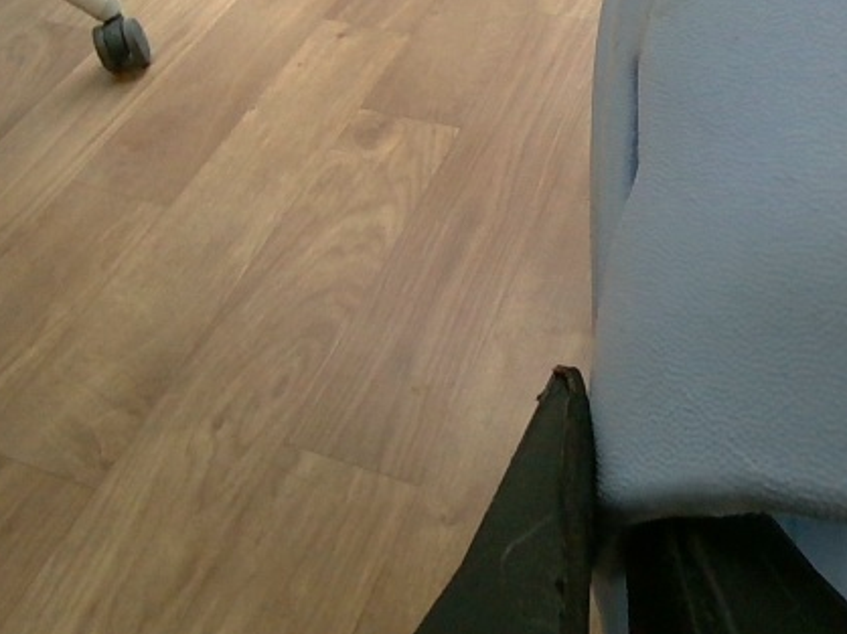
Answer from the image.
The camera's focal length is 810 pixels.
the castor wheel how wide -> 5.1 centimeters.
Find the distance between the castor wheel and the camera. -> 84.1 centimeters.
